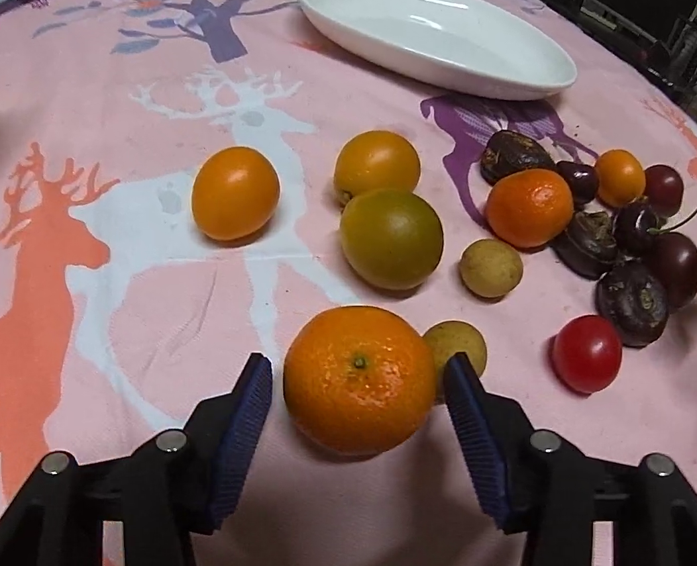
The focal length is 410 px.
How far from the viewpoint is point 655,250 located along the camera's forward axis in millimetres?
169

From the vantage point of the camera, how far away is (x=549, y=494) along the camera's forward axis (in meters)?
0.06

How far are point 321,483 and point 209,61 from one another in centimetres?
26.6

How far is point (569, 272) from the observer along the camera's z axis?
0.18 m

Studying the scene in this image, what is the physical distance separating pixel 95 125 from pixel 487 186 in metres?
0.23

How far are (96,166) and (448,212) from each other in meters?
0.18

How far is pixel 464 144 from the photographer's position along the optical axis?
0.23 metres

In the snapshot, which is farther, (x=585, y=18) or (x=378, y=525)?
(x=585, y=18)

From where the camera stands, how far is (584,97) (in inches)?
12.59

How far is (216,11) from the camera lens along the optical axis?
296 mm

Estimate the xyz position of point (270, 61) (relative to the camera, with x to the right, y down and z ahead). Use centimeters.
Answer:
(-5.5, -15.2, 24.8)

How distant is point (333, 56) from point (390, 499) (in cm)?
27.4

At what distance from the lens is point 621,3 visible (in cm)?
102.2

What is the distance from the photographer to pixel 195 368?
0.427ft

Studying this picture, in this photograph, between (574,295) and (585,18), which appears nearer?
(574,295)

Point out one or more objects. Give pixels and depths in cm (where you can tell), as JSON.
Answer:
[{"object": "white oval plate", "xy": [435, 36], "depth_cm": 32.2}, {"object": "large orange", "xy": [358, 380], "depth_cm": 10.2}, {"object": "small yellow-brown fruit", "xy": [455, 347]}, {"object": "red tomato", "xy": [586, 362], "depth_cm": 13.4}]

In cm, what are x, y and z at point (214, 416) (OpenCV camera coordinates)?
(-3.2, 3.2, 8.9)

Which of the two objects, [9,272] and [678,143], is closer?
[9,272]
